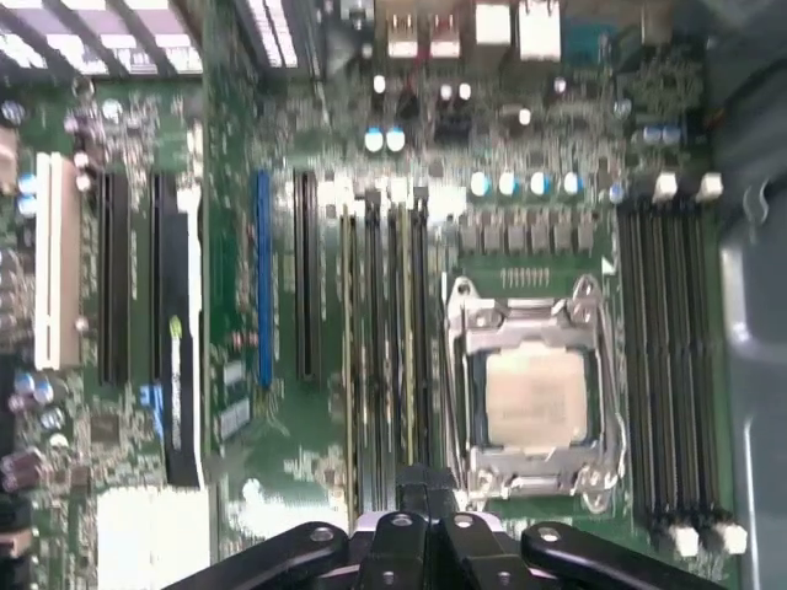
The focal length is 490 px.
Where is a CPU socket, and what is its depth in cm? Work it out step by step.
Location: (534, 392)
Edge pixels: (533, 299), (535, 496)
Span in the image = sqrt((535 - 533)^2 + (496 - 299)^2) = 197 px
Physical span ≈ 8.4 cm
Distance from the camera = focal length * physical span / span in the image = 490 * 8.4 / 197 = 20.9 cm
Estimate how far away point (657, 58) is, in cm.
22.6
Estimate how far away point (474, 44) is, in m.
0.20
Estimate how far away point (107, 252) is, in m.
0.20
